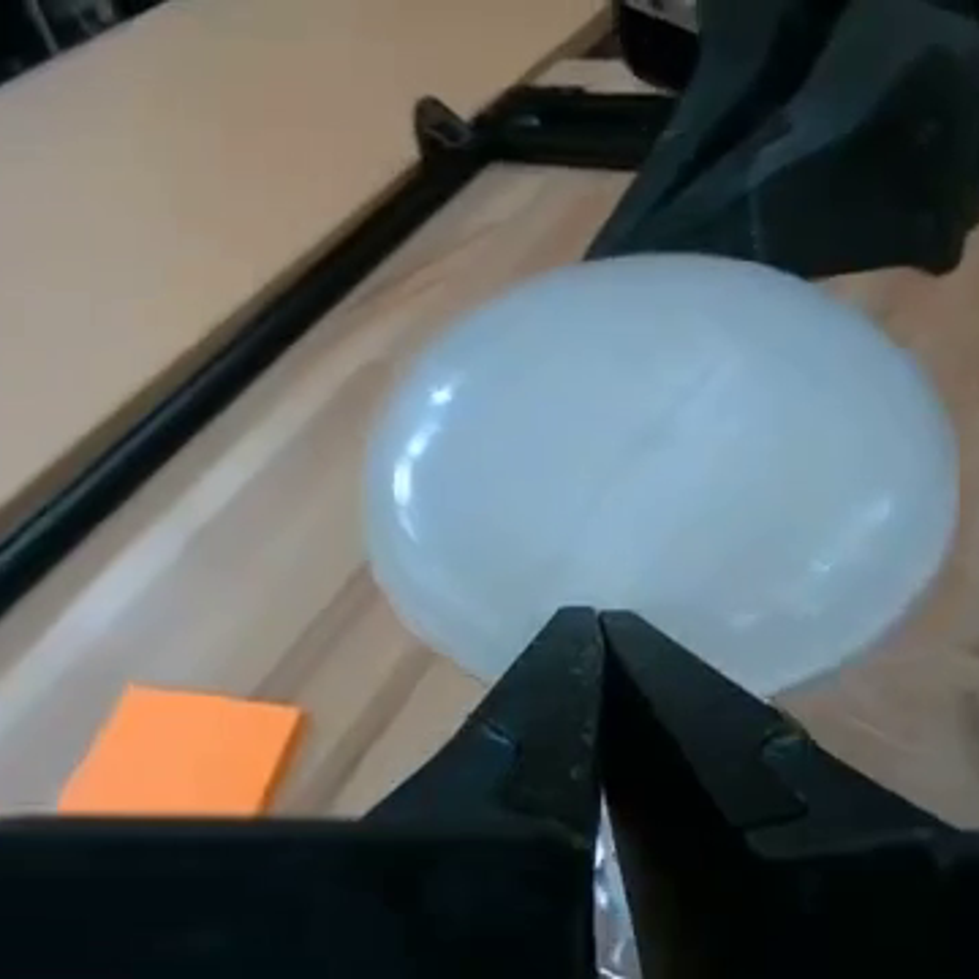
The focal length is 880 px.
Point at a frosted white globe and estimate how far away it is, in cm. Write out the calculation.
Position in the image: (659, 450)
Endpoints: (369, 456), (956, 485)
Size in the image = sqrt((956 - 369)^2 + (485 - 456)^2) = 588 px
Physical size ≈ 9.0 cm
Depth = focal length * physical size / size in the image = 880 * 9.0 / 588 = 13.5 cm
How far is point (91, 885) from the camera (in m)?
0.034
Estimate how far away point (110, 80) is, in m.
0.955
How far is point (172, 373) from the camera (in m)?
0.497
